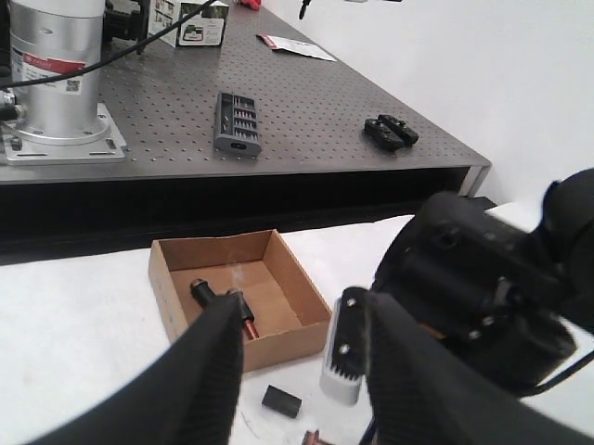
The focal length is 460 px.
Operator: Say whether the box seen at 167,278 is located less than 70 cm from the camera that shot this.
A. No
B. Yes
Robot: B
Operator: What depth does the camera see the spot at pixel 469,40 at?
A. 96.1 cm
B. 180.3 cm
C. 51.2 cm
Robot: A
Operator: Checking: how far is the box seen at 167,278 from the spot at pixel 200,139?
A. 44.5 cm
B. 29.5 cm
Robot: B
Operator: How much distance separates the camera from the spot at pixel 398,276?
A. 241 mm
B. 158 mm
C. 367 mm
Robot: A
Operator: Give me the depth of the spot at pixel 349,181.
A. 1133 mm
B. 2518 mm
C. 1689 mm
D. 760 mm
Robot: D
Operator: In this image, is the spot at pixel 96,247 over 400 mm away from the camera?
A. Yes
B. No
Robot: A
